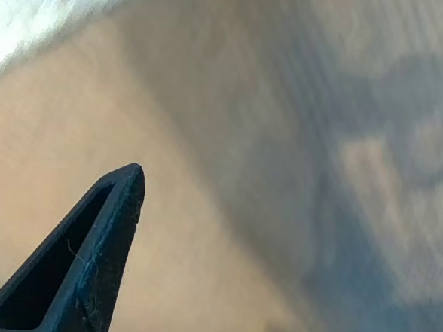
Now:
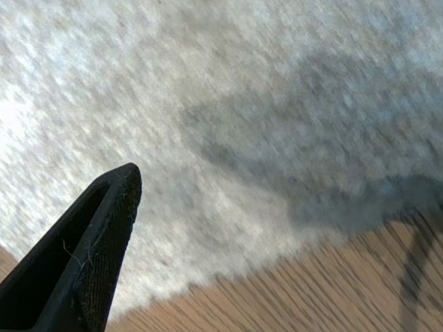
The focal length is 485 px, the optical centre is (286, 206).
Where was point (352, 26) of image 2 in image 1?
out of view
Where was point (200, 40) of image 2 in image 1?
out of view
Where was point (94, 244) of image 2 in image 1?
on the gripper
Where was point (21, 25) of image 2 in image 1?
out of view
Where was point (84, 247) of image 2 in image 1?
on the gripper
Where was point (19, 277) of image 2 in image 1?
on the gripper
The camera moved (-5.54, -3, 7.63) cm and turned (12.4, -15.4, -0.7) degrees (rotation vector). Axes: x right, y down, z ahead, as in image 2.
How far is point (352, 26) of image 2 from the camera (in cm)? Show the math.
In image 1: out of view, so can't triangulate
Estimated depth ~ 10.7 cm
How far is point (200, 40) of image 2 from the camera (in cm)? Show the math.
In image 1: out of view, so can't triangulate
Estimated depth ~ 12.5 cm
